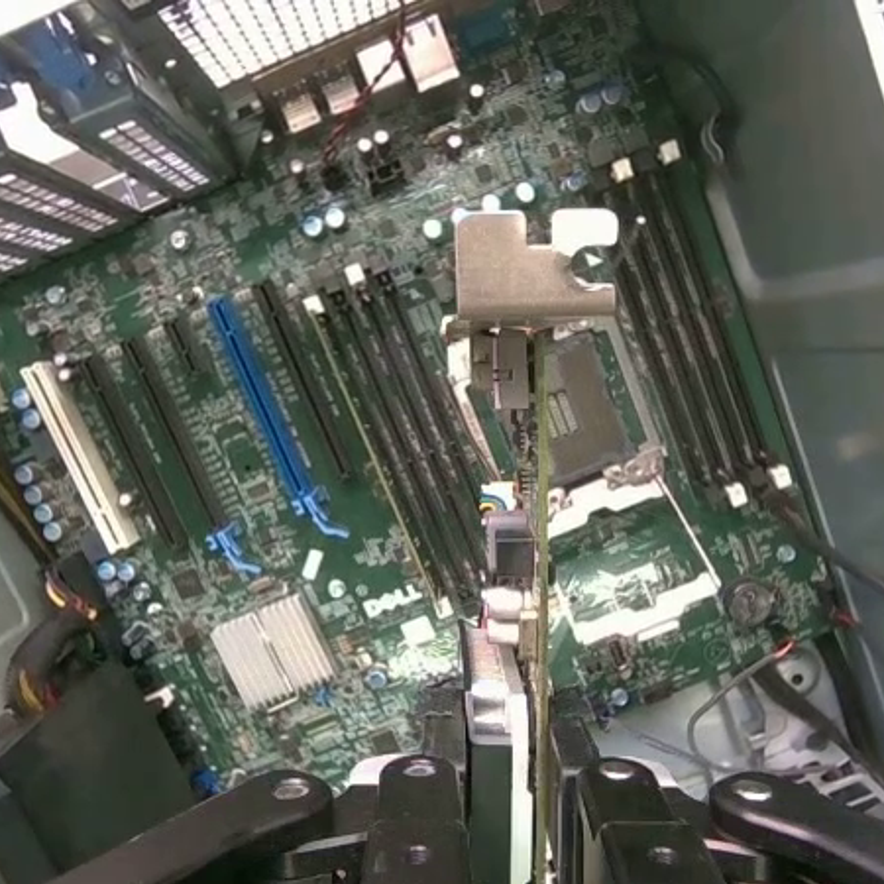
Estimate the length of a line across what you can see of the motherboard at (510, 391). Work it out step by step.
Actual size: about 30.5 cm
Opposite edges: (109, 594), (730, 281)
Size in the image = sqrt((730 - 109)^2 + (594 - 281)^2) = 695 px
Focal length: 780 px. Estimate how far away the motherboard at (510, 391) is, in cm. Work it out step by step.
Depth = focal length * actual size / size in the image = 780 * 30.5 / 695 = 34.2 cm
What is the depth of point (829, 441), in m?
0.31
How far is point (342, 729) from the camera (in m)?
0.36
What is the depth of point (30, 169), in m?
0.23
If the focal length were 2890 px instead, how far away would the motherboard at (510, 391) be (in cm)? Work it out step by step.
Depth = focal length * actual size / size in the image = 2890 * 30.5 / 695 = 126.8 cm
